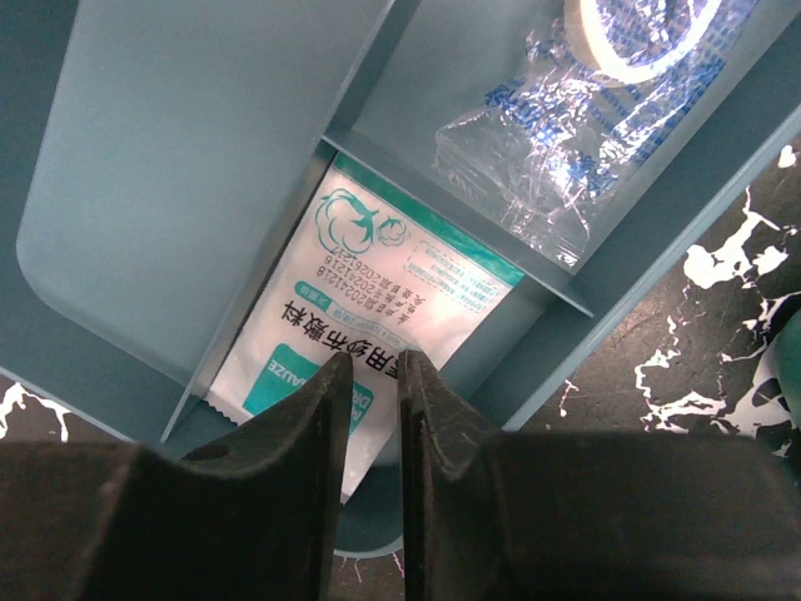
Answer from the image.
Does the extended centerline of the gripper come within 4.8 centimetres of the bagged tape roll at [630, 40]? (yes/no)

no

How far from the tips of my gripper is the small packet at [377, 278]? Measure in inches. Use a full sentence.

The distance separating the small packet at [377, 278] from the fingertips is 1.0 inches.

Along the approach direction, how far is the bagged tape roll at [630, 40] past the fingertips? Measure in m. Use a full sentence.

The remaining forward travel before the fingers are even with the bagged tape roll at [630, 40] is 0.018 metres.

